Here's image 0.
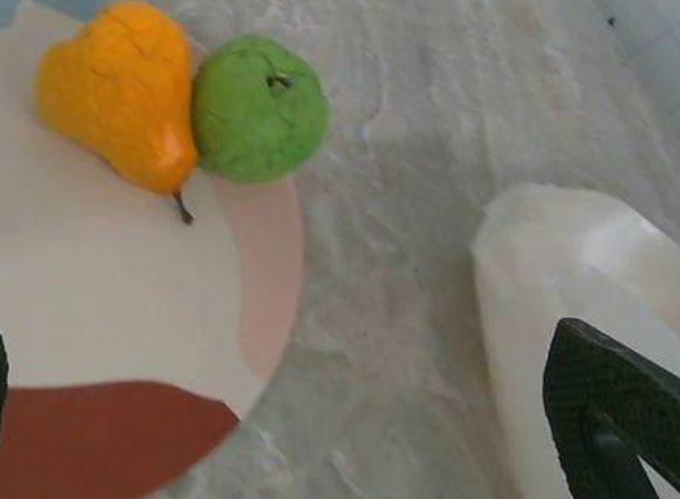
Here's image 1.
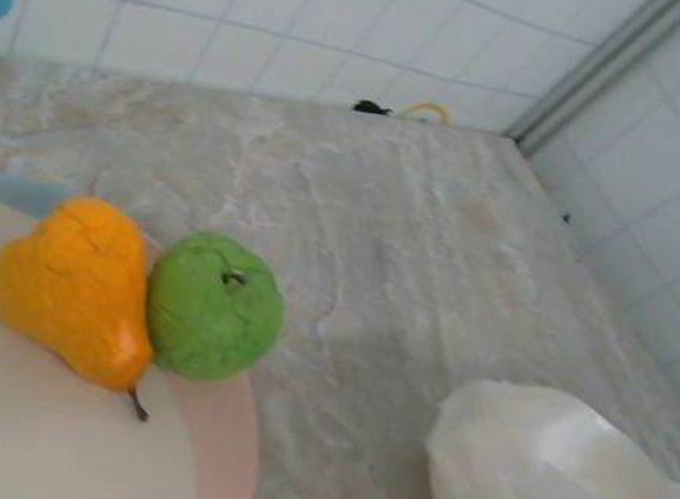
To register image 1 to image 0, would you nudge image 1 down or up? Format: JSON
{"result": "up"}

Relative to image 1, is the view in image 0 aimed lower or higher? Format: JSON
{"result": "lower"}

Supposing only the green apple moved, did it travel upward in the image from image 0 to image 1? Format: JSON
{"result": "no"}

